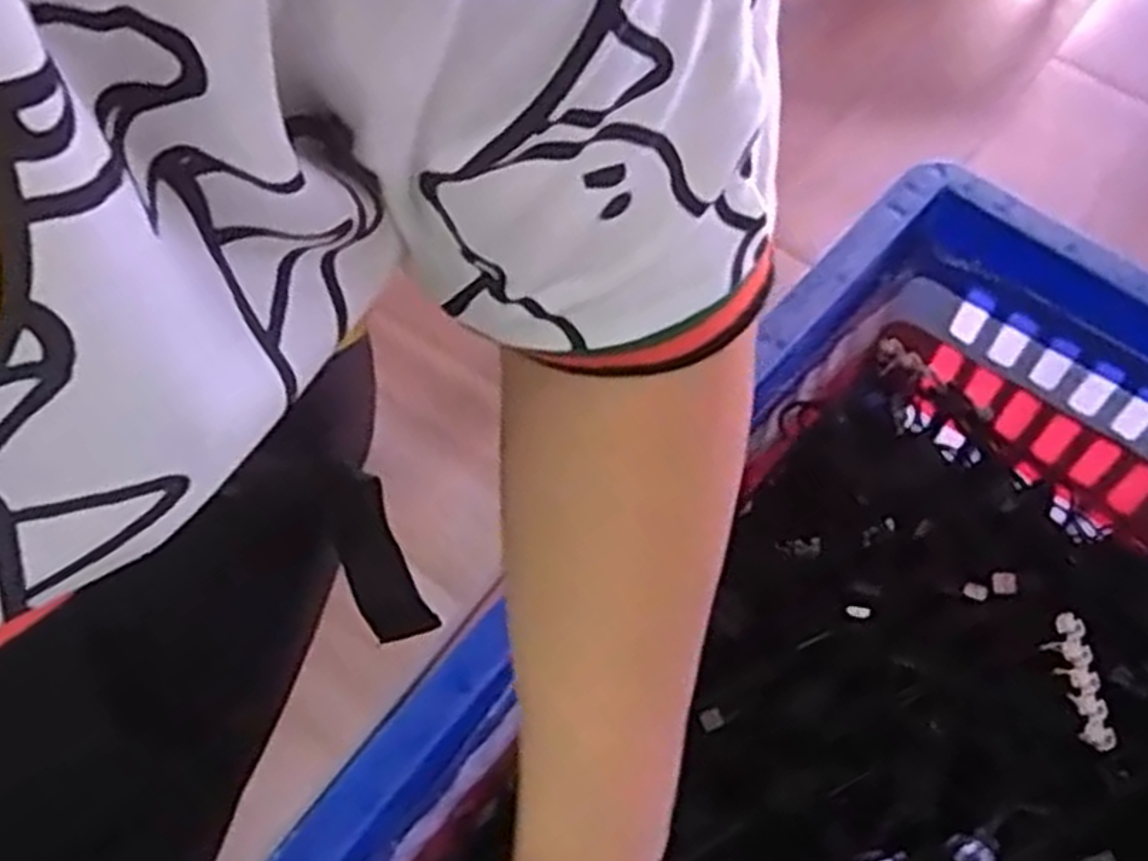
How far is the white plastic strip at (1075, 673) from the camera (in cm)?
57.8
